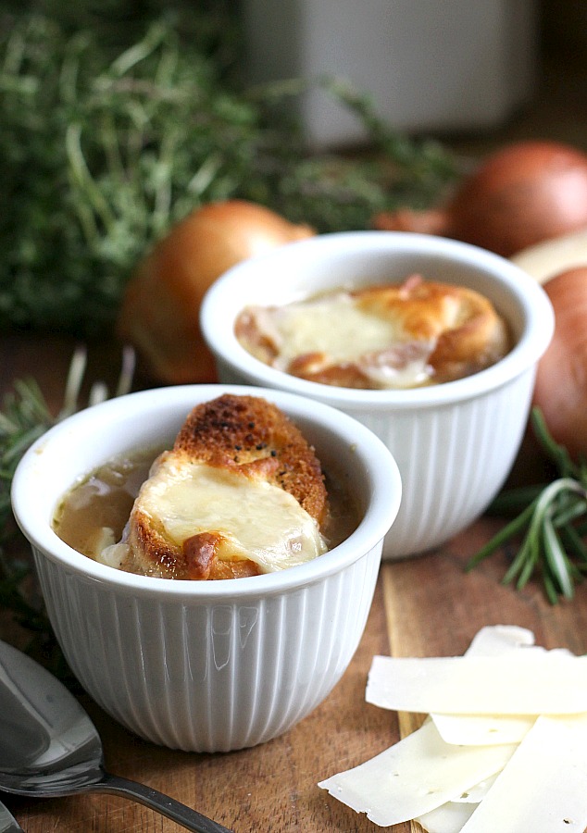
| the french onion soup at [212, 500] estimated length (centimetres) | 7.6 |
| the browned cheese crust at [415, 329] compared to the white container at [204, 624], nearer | white container |
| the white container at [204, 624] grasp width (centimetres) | 9.5 |
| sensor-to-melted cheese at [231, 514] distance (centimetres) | 40.6 |
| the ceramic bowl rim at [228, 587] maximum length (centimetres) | 9.8 |
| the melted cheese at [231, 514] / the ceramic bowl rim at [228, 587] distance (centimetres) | 3.2 |
